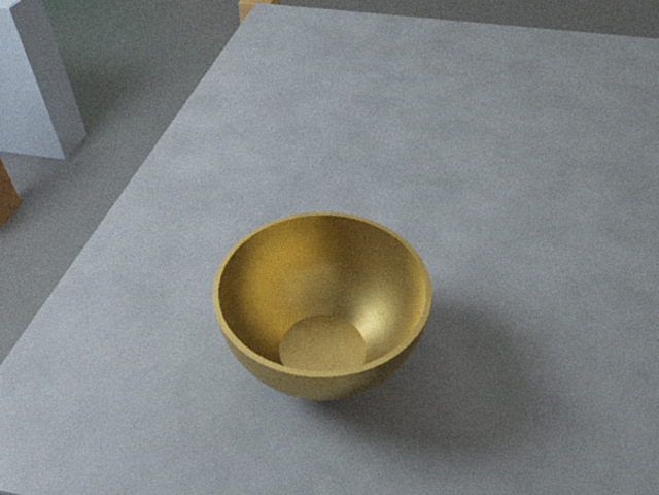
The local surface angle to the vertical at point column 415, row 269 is 6 degrees.
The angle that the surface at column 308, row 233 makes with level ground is 81 degrees.
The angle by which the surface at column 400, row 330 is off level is 57 degrees.
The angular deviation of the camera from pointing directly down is 45 degrees.
